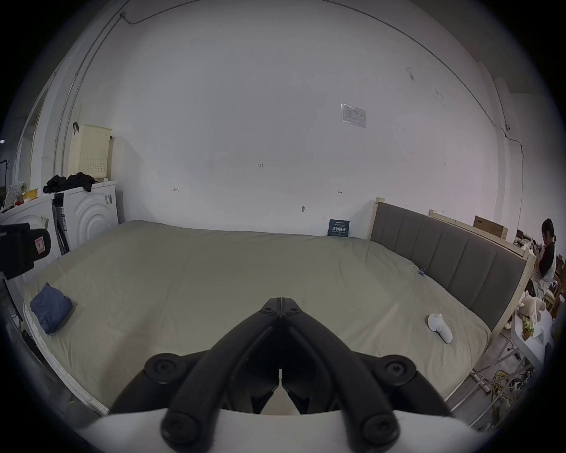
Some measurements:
**Is the distance from the camera to pixel (284, 151) smaller than the distance from the camera to pixel (276, 318)? Answer yes or no.**
no

**Depth estimate for pixel (401, 316), please. Roughly is fine.**
17 inches

**Would you say pixel (183, 180) lies more than 90 inches from where the camera is? Answer yes or no.**
no

**Judging from the image, how far is pixel (284, 151) from pixel (173, 162)? Roughly is fine.**
33 inches

**How far back from the lens is pixel (301, 134)? Roughly is fine.**
43 inches

